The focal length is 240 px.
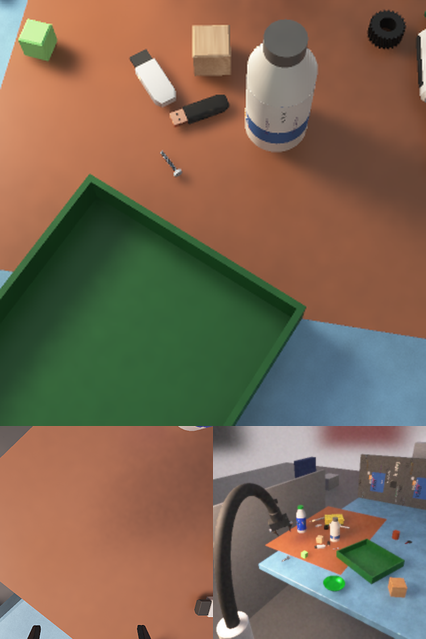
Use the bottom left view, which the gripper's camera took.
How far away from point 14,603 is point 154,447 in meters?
0.18

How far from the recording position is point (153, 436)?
20.4 centimetres

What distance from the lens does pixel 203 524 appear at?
0.24m

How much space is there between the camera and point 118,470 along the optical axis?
201 mm

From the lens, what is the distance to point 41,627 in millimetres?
212

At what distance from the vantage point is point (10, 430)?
75.0cm

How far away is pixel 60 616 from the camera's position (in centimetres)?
21.5

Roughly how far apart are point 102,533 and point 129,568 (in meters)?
0.04

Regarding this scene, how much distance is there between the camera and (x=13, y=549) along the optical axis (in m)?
0.19

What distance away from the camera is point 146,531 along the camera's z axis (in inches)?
8.76

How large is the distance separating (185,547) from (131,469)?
0.308ft

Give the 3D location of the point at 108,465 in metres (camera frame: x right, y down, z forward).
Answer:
(0.001, -0.054, 0.198)

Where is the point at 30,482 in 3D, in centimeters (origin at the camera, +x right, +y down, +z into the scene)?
(-5.8, -3.8, 18.1)

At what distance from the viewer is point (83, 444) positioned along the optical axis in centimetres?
18.8

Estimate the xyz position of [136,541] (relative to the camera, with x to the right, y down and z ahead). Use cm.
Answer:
(2.7, 0.9, 22.2)
